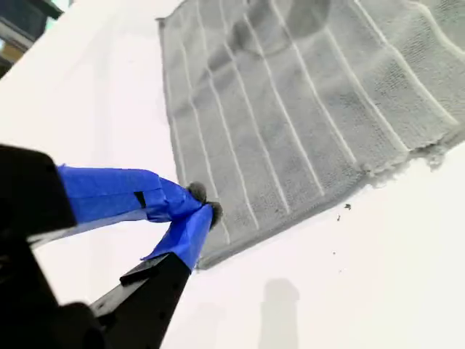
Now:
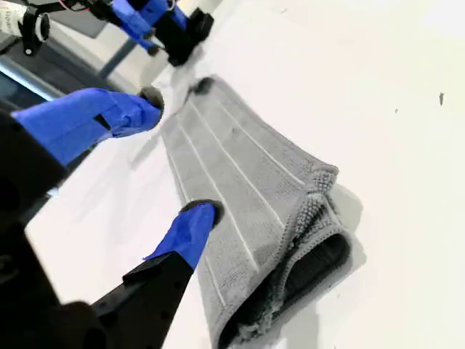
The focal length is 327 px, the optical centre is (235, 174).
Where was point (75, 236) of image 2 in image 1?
[49, 135]
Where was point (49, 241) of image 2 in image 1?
[17, 131]
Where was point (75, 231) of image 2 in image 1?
[48, 129]
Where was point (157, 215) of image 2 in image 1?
[149, 138]
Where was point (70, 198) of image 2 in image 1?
[35, 85]
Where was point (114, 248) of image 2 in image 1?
[100, 162]
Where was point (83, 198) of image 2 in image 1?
[51, 90]
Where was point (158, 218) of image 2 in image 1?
[151, 142]
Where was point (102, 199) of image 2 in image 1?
[77, 98]
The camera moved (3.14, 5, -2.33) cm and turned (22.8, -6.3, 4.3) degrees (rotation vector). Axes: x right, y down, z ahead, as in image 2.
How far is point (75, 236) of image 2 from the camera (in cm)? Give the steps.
In image 1: (49, 135)
Lens distortion: small
With the camera's turn undone = (49, 135) rotated by (-22.8, 6.3, -4.3) degrees = (91, 279)
Disparity in y = 279 - 236 = 43 px
Pixels from centre = 279 - 174 = 105 px
Depth = (focal length * move down - pixels from centre * move ahead) / disparity = (327 * 5 - 105 * (-2.33)) / 43 = (1635 - (-244.65)) / 43 = 1879.65 / 43 = 43.7 cm
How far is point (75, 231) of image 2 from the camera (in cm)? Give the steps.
In image 1: (48, 129)
Lens distortion: small
With the camera's turn undone = (48, 129) rotated by (-22.8, 6.3, -4.3) degrees = (90, 273)
Disparity in y = 273 - 231 = 42 px
Pixels from centre = 273 - 174 = 99 px
Depth = (focal length * move down - pixels from centre * move ahead) / disparity = (327 * 5 - 99 * (-2.33)) / 42 = (1635 - (-230.67)) / 42 = 1865.67 / 42 = 44.4 cm
